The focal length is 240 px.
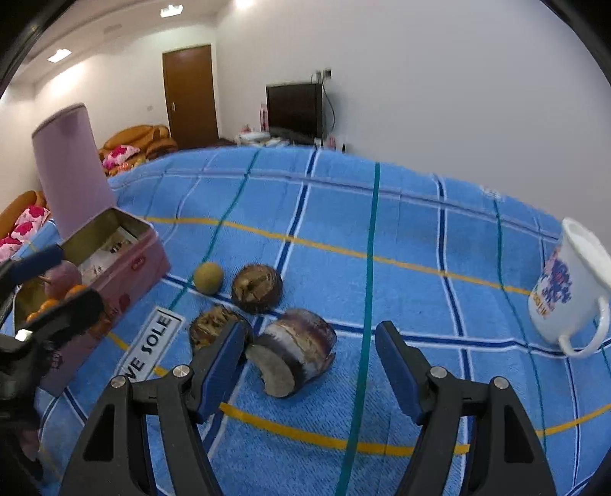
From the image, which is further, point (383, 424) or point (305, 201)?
point (305, 201)

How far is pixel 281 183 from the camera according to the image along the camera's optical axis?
258 mm

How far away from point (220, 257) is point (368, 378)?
0.541ft

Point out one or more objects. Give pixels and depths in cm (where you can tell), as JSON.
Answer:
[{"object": "white mug", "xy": [573, 290]}, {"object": "small yellow fruit", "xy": [207, 277], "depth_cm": 17.7}, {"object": "purple-brown chunk", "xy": [295, 353], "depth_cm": 11.3}]

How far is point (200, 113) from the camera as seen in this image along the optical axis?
10.356 feet

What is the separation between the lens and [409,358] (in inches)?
3.12

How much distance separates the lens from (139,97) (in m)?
2.313

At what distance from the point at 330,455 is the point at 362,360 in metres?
0.065

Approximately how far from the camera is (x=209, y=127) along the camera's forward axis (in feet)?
11.225

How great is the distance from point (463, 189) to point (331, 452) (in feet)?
0.918

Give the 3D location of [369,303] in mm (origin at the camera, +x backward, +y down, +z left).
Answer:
(-175, 31, -47)

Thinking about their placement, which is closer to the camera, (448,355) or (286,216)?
(448,355)

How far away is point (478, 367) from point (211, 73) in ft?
15.192

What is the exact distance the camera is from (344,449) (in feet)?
0.321

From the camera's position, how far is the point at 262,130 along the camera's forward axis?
7.038ft

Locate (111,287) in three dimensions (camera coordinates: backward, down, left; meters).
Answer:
(-0.143, 0.021, 0.163)

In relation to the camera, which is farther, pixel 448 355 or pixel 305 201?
pixel 305 201

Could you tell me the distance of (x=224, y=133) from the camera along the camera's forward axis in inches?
135.04
